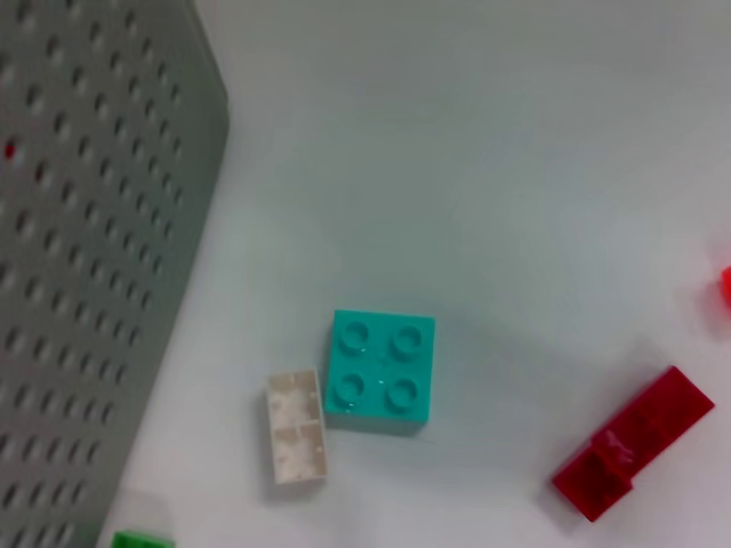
Distance of the turquoise four-stud plastic block at (x=379, y=368) from the lens (cm)? No need to be exact.
21
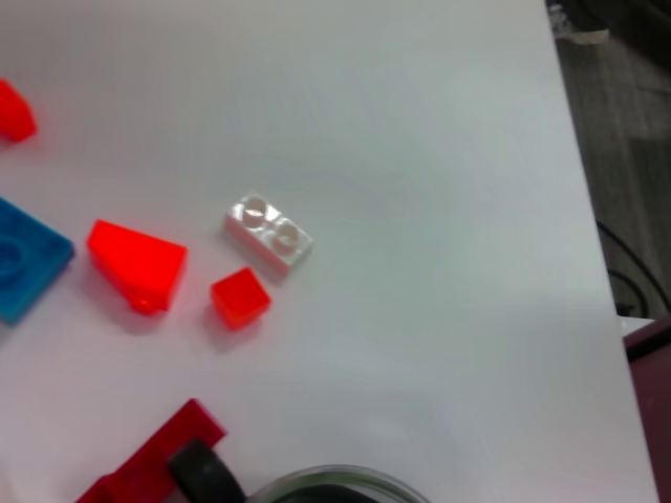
Distance of the small red cube at (x=239, y=299) from the lens (cm)? No need to be exact.
22
